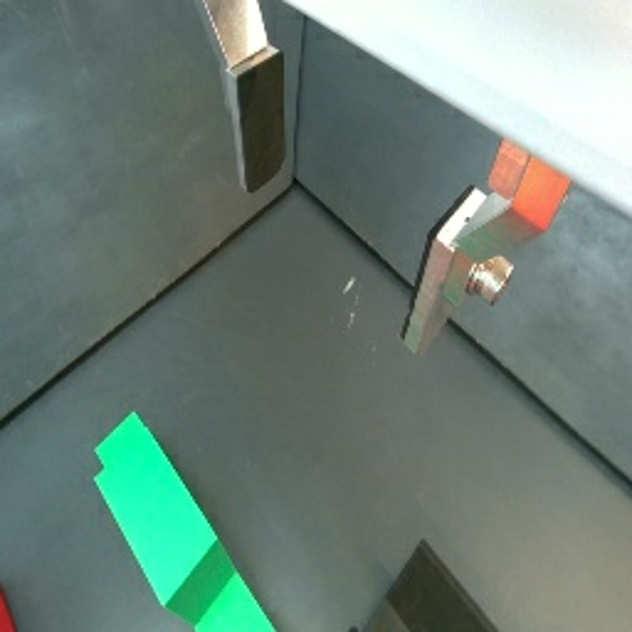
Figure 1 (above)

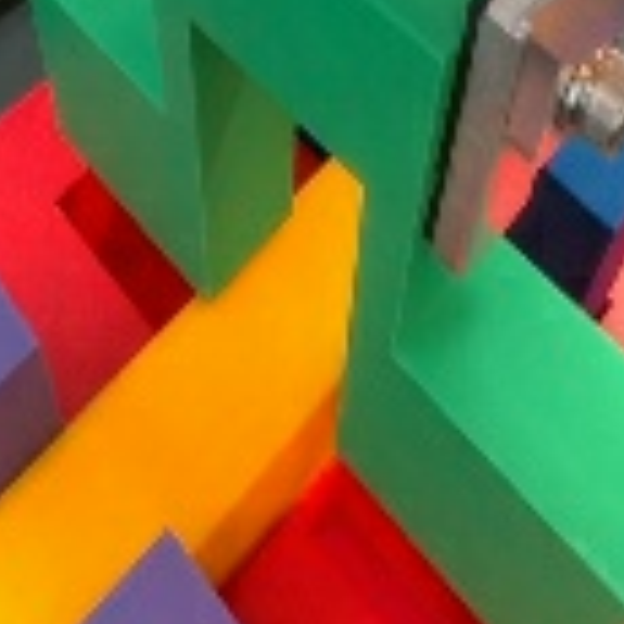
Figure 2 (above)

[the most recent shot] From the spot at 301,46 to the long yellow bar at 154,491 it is 89 mm.
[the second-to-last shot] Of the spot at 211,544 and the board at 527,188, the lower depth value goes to the board at 527,188.
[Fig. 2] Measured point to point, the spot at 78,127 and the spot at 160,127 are 49 mm apart.
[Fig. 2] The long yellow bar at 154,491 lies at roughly 188 mm from the camera.
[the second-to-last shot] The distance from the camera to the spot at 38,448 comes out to 300 mm.
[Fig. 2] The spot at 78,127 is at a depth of 223 mm.
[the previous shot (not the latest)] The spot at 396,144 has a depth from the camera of 339 mm.
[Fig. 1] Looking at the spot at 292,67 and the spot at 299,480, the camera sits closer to the spot at 299,480.
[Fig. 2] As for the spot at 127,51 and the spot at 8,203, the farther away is the spot at 8,203.
